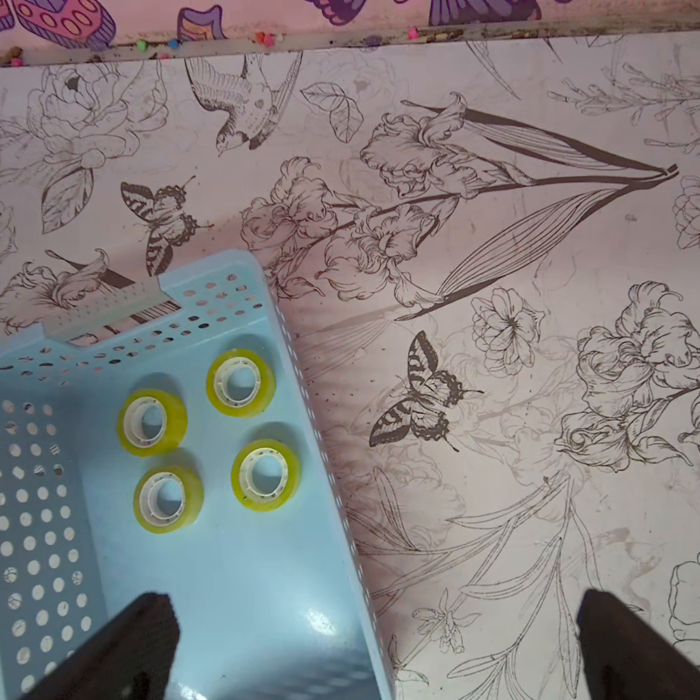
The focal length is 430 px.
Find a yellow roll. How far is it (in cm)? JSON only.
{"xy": [267, 460], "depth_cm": 33.4}
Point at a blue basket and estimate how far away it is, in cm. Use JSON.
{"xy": [280, 688], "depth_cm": 30.5}
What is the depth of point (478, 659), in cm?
29.6
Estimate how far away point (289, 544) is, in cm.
32.1
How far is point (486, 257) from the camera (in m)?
0.34
